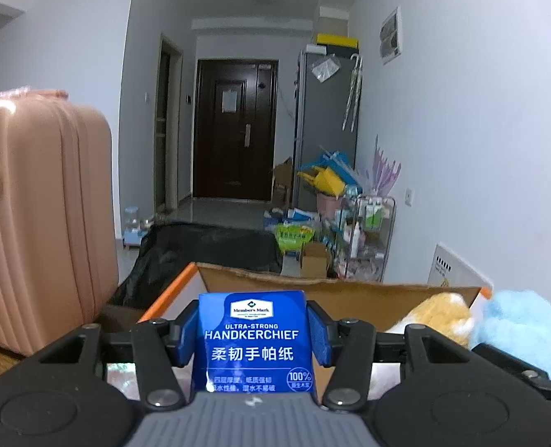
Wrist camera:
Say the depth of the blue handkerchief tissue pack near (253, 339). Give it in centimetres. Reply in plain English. The blue handkerchief tissue pack near (253, 339) sits 11.7cm from the camera.
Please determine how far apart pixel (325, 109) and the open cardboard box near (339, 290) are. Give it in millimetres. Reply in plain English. A straight line from pixel (325, 109) to the open cardboard box near (339, 290) would be 2588mm long.
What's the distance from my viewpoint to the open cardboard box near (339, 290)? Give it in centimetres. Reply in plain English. The depth of the open cardboard box near (339, 290) is 30.4cm.
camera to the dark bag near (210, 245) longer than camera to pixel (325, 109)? no
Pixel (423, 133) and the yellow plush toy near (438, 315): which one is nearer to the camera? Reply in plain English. The nearer to the camera, of pixel (423, 133) and the yellow plush toy near (438, 315), is the yellow plush toy near (438, 315).
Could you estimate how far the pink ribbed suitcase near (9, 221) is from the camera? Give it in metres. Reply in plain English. The pink ribbed suitcase near (9, 221) is at a depth of 0.160m.
